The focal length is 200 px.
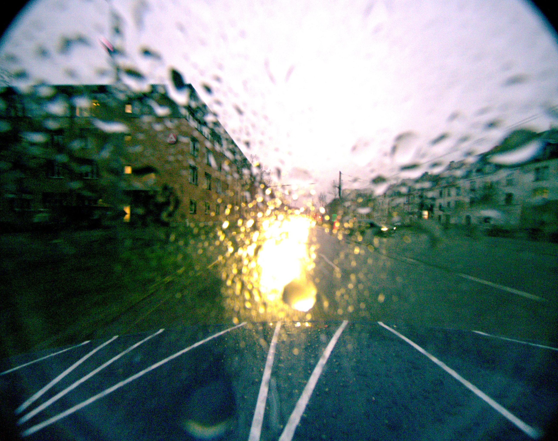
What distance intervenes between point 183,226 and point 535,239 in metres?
39.2

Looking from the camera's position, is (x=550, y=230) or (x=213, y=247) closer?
(x=213, y=247)

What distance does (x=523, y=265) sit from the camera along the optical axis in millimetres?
6961

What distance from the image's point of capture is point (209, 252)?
28.3 ft

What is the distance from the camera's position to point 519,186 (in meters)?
33.9

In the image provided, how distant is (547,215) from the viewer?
98.2 ft

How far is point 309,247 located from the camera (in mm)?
10702

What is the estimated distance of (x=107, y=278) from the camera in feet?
13.9

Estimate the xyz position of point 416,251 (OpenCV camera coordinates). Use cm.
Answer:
(688, 143, 988)

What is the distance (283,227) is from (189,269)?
11178 millimetres

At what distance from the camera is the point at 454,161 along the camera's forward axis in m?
55.5

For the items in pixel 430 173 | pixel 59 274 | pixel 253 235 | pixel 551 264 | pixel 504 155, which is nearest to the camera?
pixel 59 274

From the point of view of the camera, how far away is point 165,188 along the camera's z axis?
19251 millimetres

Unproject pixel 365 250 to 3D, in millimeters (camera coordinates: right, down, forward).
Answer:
(4350, 1441, 9979)

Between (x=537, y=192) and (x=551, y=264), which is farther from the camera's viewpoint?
(x=537, y=192)

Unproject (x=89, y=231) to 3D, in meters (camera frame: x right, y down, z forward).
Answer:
(-14.54, 0.65, 14.95)

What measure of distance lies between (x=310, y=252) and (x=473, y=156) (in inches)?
2547

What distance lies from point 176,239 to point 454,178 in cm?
6252

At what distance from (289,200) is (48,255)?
55744mm

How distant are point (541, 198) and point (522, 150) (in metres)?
8.80

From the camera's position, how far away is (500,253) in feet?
30.0

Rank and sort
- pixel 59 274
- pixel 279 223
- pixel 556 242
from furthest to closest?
pixel 556 242
pixel 279 223
pixel 59 274

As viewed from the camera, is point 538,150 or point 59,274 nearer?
point 59,274
